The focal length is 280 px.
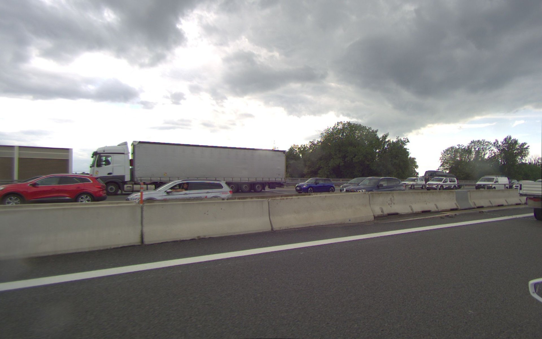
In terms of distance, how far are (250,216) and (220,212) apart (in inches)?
31.8

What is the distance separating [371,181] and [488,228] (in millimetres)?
11929

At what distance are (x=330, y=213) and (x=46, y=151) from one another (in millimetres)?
29601

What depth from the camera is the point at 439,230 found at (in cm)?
746

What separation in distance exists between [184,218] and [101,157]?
685 inches

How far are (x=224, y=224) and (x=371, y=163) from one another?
73.7 meters

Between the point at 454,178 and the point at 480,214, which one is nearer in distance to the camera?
the point at 480,214

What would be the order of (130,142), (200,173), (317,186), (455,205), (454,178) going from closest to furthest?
1. (455,205)
2. (130,142)
3. (200,173)
4. (317,186)
5. (454,178)

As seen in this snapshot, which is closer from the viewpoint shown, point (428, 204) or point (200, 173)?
point (428, 204)

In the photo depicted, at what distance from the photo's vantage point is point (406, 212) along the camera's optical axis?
10.3 metres

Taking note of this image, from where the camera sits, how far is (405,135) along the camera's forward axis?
2989 inches

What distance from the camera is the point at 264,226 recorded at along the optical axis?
7.22m

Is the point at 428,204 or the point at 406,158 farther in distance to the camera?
the point at 406,158

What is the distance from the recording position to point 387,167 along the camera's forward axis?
7777 centimetres

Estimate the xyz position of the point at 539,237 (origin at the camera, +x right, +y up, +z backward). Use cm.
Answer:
(652, -155, -679)

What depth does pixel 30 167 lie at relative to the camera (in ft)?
84.6

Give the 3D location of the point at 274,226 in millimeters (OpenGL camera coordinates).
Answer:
(32, -1400, -7382)

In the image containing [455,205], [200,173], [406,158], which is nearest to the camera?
[455,205]

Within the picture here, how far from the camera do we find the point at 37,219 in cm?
498

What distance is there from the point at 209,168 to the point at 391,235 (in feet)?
62.8

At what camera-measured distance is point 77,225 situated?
5.26 m

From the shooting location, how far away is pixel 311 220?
318 inches

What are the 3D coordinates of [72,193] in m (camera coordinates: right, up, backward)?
(-9.64, -1.00, -13.39)
